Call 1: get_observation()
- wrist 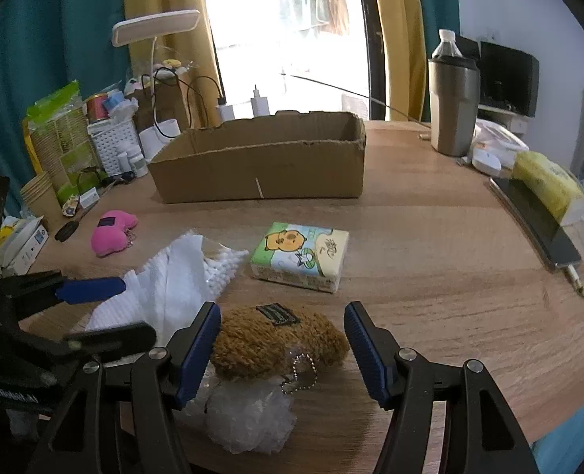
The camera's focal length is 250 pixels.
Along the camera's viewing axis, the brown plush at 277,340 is 10 cm out.
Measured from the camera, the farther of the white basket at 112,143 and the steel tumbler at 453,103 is the white basket.
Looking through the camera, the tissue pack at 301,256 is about 17 cm away.
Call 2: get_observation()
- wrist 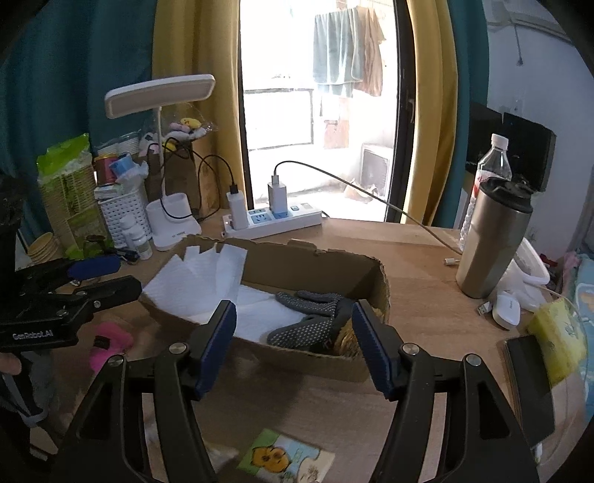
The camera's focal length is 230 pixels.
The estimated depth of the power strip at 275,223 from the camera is 42 cm.
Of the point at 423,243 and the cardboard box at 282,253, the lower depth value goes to the cardboard box at 282,253.
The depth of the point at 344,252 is 26 cm.
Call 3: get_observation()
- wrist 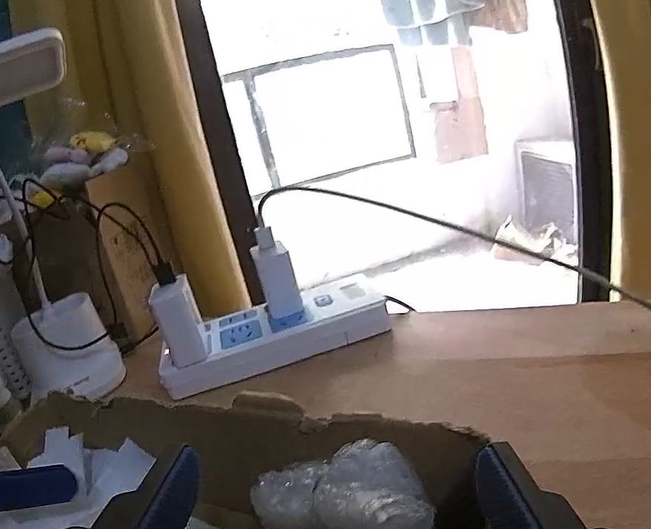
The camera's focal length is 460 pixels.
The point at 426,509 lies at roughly 13 cm from the camera.
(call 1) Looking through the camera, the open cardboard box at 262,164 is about 24 cm away.
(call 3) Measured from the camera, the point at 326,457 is 17 cm away.
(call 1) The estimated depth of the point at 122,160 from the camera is 39 cm.
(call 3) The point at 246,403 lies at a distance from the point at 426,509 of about 9 cm.
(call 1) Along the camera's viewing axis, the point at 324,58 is 144 cm out.
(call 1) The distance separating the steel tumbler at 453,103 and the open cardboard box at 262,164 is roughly 30 cm.
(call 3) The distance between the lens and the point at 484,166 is 182 cm.
